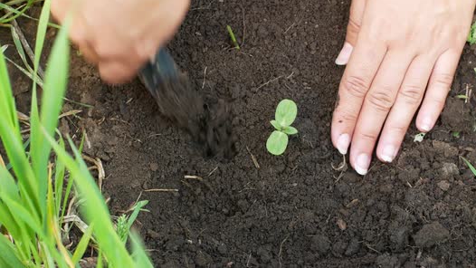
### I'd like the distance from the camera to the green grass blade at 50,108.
About 56.8 centimeters

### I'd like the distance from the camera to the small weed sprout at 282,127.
About 78.9 centimeters

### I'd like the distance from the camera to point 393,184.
About 79.9 centimeters

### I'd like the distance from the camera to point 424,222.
About 78.1 centimeters

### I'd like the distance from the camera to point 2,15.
About 84.5 centimeters

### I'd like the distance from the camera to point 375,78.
About 82.3 centimeters

